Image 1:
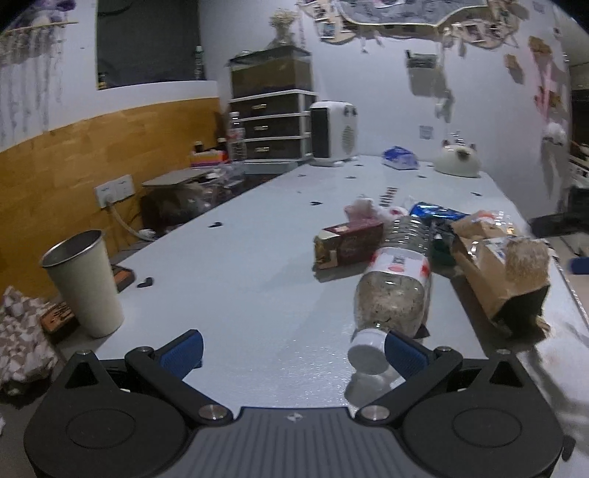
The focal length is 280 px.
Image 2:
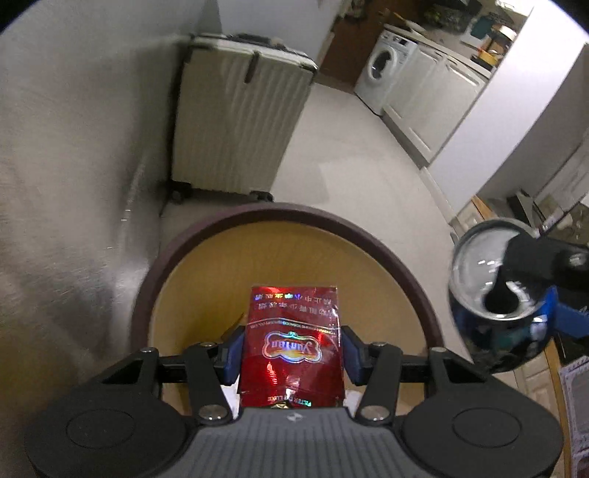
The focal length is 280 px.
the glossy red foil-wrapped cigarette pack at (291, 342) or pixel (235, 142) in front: The glossy red foil-wrapped cigarette pack at (291, 342)
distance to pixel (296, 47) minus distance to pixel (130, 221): 29.0 centimetres
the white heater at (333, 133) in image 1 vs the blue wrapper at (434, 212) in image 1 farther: The white heater
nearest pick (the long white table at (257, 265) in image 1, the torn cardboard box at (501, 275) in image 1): The torn cardboard box
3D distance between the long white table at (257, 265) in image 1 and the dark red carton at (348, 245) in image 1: 12.4 centimetres
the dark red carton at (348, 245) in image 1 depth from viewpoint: 33.3 centimetres
